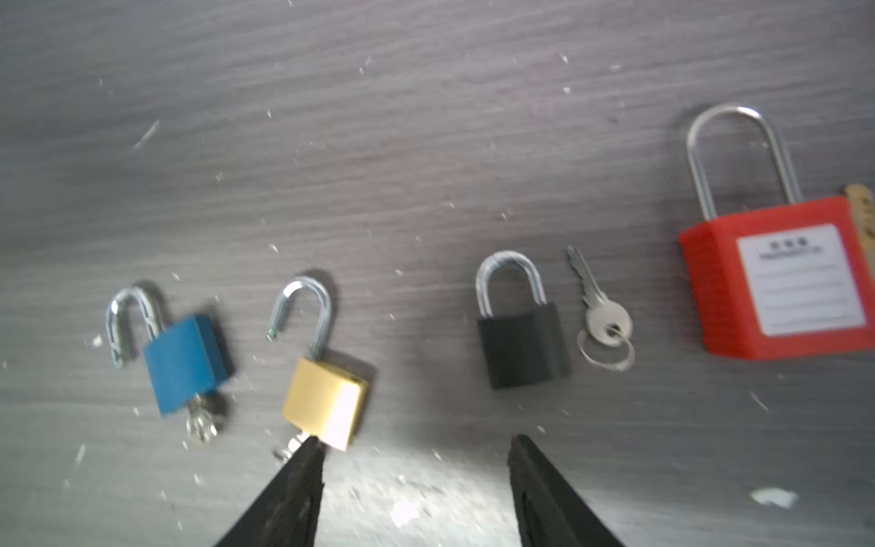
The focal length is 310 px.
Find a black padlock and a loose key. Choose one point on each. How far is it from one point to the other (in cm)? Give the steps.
Black padlock: pixel (521, 341), depth ≈ 11.9 cm
Loose key: pixel (601, 308), depth ≈ 12.5 cm
Difference across the image ≈ 3.7 cm
Depth difference = 12.5 − 11.9 = 0.6 cm
Distance = √(difference across the image² + depth difference²) = √(3.7² + 0.6²) = 3.7 cm
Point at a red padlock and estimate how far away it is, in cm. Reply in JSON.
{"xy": [776, 279], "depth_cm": 9.9}
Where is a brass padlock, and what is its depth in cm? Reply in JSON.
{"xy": [326, 407], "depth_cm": 13.4}
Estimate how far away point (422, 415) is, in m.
0.135
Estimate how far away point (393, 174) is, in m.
0.151
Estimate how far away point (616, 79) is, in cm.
13.5
